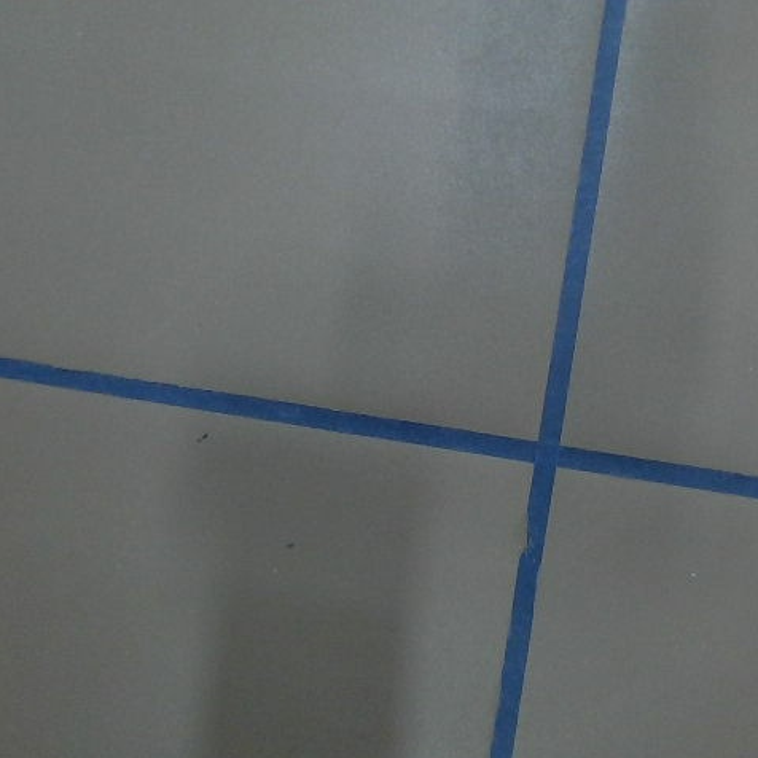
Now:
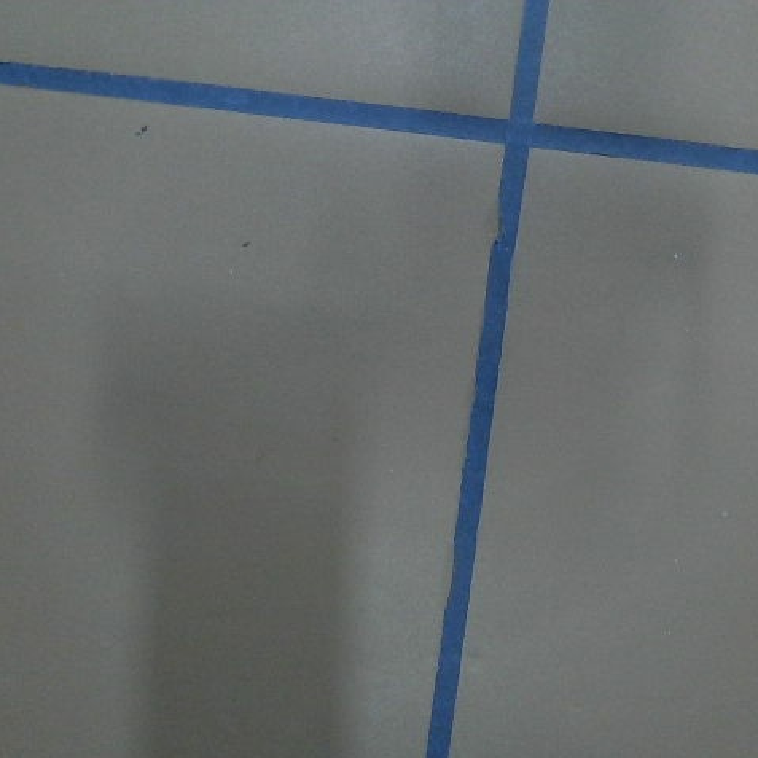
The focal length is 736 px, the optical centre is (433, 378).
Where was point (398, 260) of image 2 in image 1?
[431, 566]
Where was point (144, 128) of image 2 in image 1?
[205, 435]
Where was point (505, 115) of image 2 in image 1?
[534, 437]
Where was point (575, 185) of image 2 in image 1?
[598, 503]
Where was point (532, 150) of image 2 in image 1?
[559, 469]
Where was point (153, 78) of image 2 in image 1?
[217, 391]
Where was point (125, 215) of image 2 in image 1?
[181, 514]
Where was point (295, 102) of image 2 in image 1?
[343, 418]
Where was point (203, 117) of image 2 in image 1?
[259, 427]
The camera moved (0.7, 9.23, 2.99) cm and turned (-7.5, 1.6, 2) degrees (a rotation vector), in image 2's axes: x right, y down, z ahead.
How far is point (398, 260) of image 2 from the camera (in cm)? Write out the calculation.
Same point in image 1: (431, 566)
Lens distortion: small
Corrected for the turn = (431, 566) rotated by (7.5, -1.6, -2) degrees = (415, 467)
Disparity in y = 467 - 260 = 207 px
Pixels from centre = 467 - 378 = 89 px
Depth = (focal length * move down - pixels from centre * move ahead) / disparity = (736 * 9.23 - 89 * 2.99) / 207 = (6793.28 - 266.11) / 207 = 6527.17 / 207 = 31.5 cm
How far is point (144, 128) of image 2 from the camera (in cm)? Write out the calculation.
Same point in image 1: (205, 435)
Lens distortion: small
Corrected for the turn = (205, 435) rotated by (7.5, -1.6, -2) degrees = (183, 347)
Disparity in y = 347 - 128 = 219 px
Pixels from centre = 347 - 378 = -31 px
Depth = (focal length * move down - pixels from centre * move ahead) / disparity = (736 * 9.23 - (-31) * 2.99) / 219 = (6793.28 - (-92.69)) / 219 = 6885.97 / 219 = 31.4 cm
